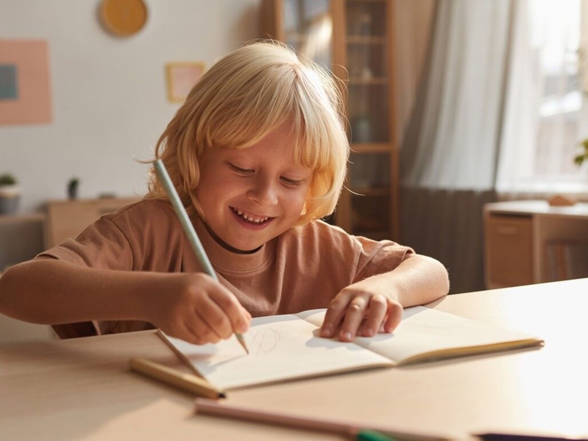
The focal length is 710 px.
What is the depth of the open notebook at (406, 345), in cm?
71.4
